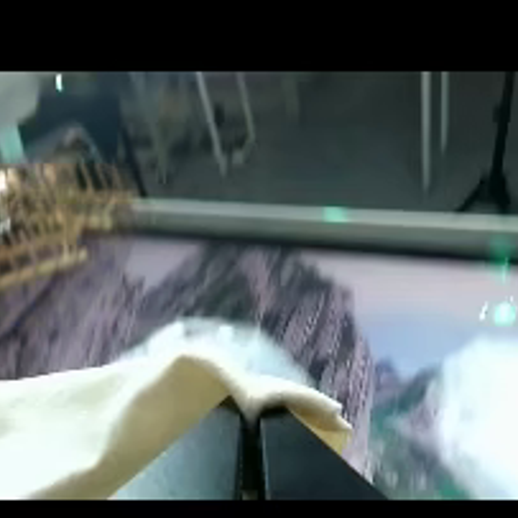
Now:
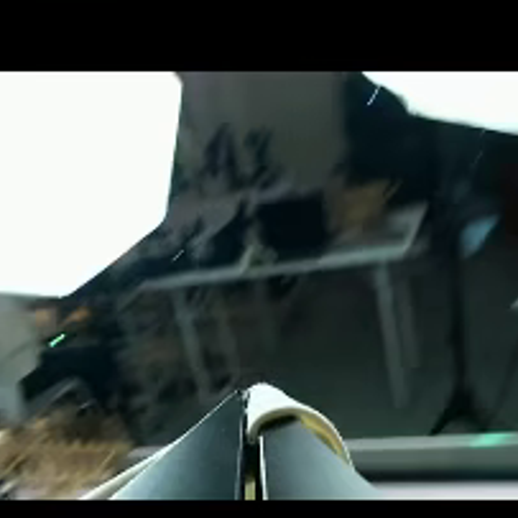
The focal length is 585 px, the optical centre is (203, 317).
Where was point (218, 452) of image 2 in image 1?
on the gripper
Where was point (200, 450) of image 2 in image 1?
on the gripper
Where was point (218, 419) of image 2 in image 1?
on the gripper
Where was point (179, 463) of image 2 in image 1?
on the gripper
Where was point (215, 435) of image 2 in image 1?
on the gripper
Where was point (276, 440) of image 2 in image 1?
on the gripper
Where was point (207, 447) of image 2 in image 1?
on the gripper
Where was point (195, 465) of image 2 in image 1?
on the gripper
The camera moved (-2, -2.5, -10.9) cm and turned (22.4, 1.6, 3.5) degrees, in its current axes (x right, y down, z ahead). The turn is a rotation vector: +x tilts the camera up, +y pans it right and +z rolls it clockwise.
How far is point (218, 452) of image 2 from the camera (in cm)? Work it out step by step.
Same point in image 1: it moves with the camera, so can't triangulate
Depth ≈ 12.2 cm
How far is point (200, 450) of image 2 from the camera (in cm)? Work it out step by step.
Same point in image 1: it moves with the camera, so can't triangulate
Depth ≈ 12.3 cm
